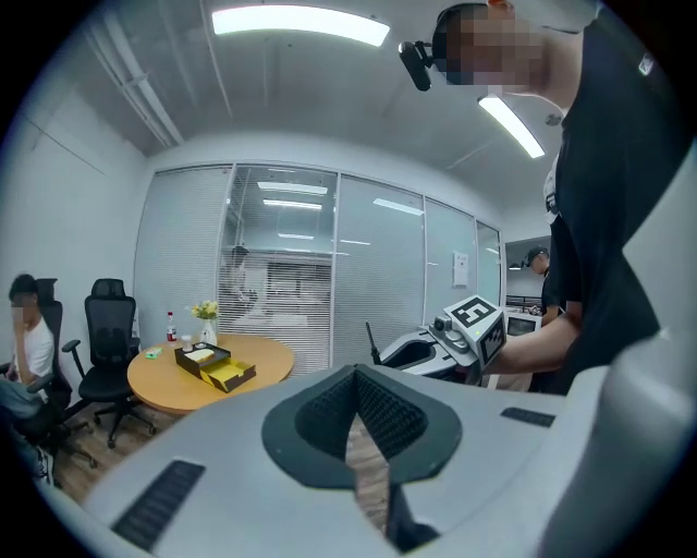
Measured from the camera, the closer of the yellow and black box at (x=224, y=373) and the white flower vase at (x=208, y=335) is the yellow and black box.
